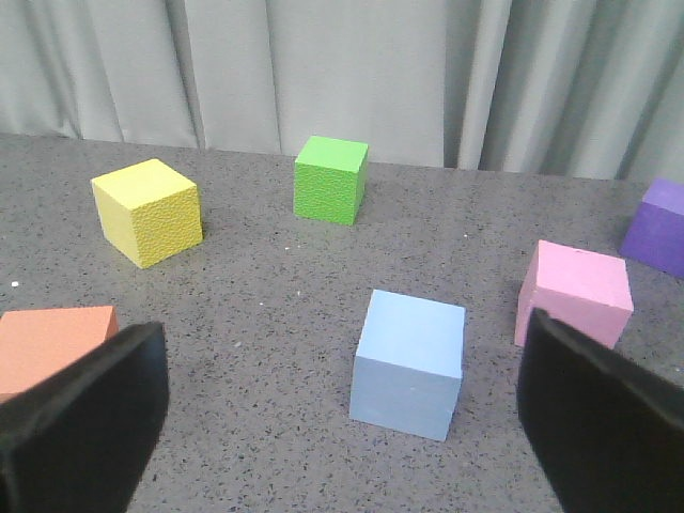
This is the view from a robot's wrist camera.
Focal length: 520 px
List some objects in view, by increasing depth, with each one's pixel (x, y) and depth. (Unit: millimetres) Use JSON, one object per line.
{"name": "orange cube", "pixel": [35, 345], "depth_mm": 288}
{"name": "light blue cube", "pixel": [407, 371], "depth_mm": 299}
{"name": "pink cube", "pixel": [589, 292], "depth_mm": 362}
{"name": "yellow cube", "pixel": [149, 211], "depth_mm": 419}
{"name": "purple cube", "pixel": [654, 237], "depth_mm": 475}
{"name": "green cube", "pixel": [330, 173], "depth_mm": 486}

